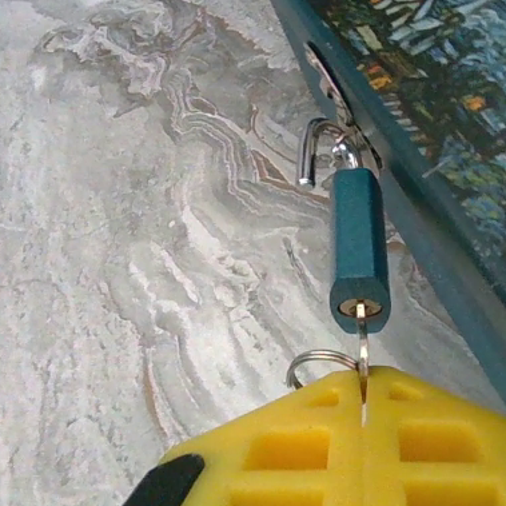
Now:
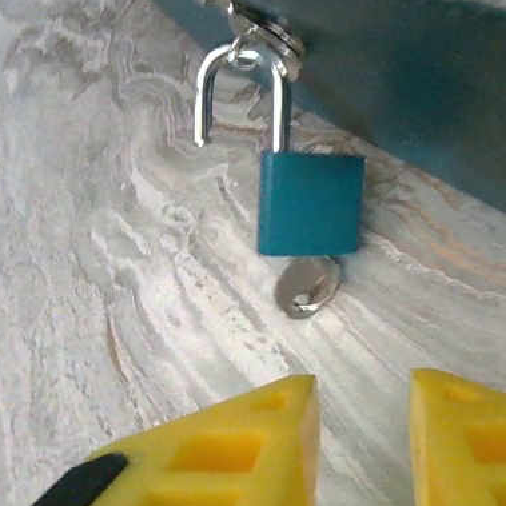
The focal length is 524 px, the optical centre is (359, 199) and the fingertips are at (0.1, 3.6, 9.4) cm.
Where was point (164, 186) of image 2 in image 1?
[222, 234]
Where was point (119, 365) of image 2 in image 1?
[156, 416]
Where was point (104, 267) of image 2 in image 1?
[144, 306]
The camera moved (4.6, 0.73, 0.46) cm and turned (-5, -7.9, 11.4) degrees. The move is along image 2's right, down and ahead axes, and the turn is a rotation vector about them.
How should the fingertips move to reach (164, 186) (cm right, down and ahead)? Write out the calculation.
Match in image 1: (222, 234)
Lens distortion: small
Corrected for the turn = (222, 234) rotated by (5, 7.9, -11.4) degrees = (302, 207)
Parallax in x = 302 - 164 = 138 px
Pixels from centre = 302 - 359 = -57 px
Depth = (focal length · move right - pixels from centre · move ahead) / parallax = (524 · 4.6 - (-57) · 0.46) / 138 = (2410.4 - (-26.22)) / 138 = 2436.62 / 138 = 17.7 cm
Right of the camera = (x - centre x) · depth / focal length = (164 - 359) · 17.7 / 524 = -6.6 cm
Down from the camera = (y - centre y) · depth / focal length = (186 - 199) · 17.7 / 524 = -0.4 cm
Offset = (right, down, depth) - fingertips = (-6.6, -0.4, 17.7) - (0.1, 3.6, 9.4) = (-6.7, -4.0, 8.3) cm
Between the fingers? no
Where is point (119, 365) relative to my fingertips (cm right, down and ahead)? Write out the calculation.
Match in image 1: (156, 416)
Lens distortion: small
Corrected for the turn = (156, 416) rotated by (5, 7.9, -11.4) degrees = (279, 384)
Parallax in x = 279 - 119 = 160 px
Pixels from centre = 279 - 359 = -80 px
Depth = (focal length · move right - pixels from centre · move ahead) / parallax = (524 · 4.6 - (-80) · 0.46) / 160 = (2410.4 - (-36.8)) / 160 = 2447.2 / 160 = 15.3 cm
Right of the camera = (x - centre x) · depth / focal length = (119 - 359) · 15.3 / 524 = -7.0 cm
Down from the camera = (y - centre y) · depth / focal length = (365 - 199) · 15.3 / 524 = 4.8 cm
Offset = (right, down, depth) - fingertips = (-7.0, 4.8, 15.3) - (0.1, 3.6, 9.4) = (-7.1, 1.2, 5.9) cm
Between the fingers? no
